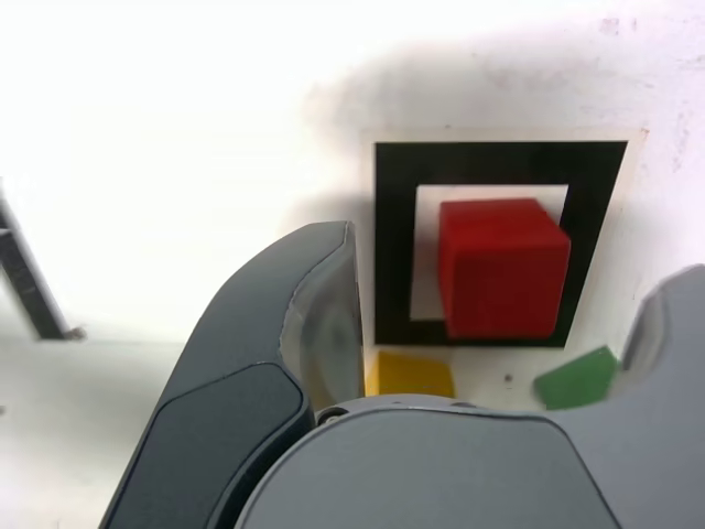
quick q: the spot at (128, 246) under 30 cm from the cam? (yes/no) yes
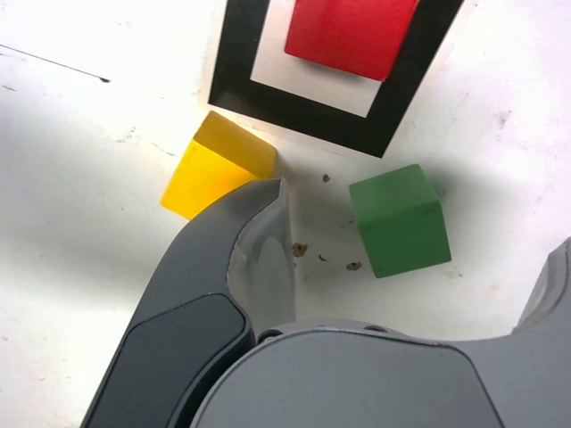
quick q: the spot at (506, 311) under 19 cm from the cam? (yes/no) no
